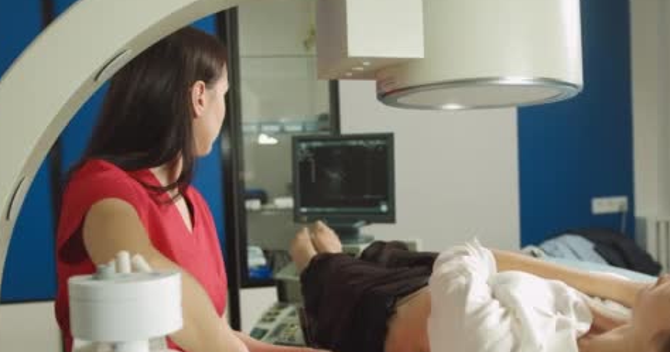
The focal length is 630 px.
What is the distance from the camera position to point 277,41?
3.66m

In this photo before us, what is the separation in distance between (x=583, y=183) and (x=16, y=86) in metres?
3.65

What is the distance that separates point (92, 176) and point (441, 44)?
0.48 m

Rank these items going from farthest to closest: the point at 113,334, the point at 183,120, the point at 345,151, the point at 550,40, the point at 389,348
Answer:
1. the point at 345,151
2. the point at 389,348
3. the point at 183,120
4. the point at 550,40
5. the point at 113,334

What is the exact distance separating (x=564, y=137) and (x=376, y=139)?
1482 mm

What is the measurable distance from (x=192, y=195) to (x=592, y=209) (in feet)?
10.3

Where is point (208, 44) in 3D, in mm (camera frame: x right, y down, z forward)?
(-207, -215, 1046)

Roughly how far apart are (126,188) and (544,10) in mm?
571

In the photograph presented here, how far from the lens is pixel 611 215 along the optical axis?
3755 millimetres

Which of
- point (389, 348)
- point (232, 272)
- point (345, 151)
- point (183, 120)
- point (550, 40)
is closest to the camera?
point (550, 40)

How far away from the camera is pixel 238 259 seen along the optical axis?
3.39 metres

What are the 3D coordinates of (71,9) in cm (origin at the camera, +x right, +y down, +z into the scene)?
(-23, -14, 56)

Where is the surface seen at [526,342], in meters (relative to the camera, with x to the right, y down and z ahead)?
(0.31, 0.27, 1.00)

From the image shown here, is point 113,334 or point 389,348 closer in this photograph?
point 113,334

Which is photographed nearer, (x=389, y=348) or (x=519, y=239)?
(x=389, y=348)

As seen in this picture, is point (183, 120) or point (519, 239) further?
point (519, 239)

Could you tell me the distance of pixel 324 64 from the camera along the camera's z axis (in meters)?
0.76

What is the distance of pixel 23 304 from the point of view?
3.15 meters

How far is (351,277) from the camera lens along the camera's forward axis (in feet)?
5.79

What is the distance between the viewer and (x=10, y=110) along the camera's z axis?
21.4 inches

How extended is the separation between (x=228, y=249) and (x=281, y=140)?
28.0 inches

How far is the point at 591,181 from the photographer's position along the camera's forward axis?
3.75 metres

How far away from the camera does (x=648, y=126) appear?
3802mm
